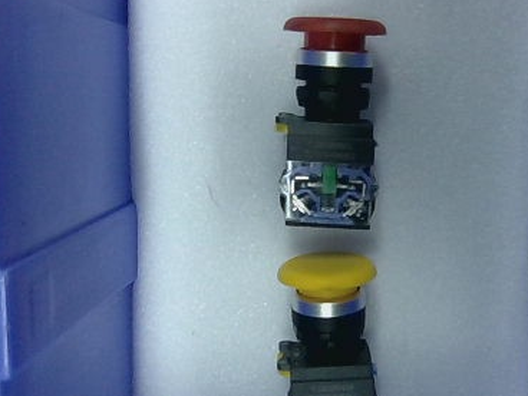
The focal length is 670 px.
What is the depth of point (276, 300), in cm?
28.3
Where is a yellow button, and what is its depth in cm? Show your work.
Pixel: (329, 277)
Edges: (279, 276), (373, 276)
Apparent size = 373 − 279 = 94 px
Real size ≈ 3.7 cm
Depth = focal length × real size / apparent size = 670 × 3.7 / 94 = 26.4 cm
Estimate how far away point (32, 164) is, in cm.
19.3
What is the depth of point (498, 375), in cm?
28.6
